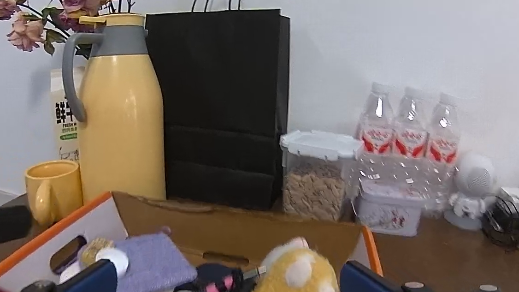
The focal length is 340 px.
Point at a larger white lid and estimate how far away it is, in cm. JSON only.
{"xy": [322, 145], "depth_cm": 49.3}
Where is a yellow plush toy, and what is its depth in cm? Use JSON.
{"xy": [297, 291], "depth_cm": 24.9}
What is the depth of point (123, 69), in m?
0.452
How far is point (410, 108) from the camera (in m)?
0.527
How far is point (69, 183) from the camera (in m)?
0.495
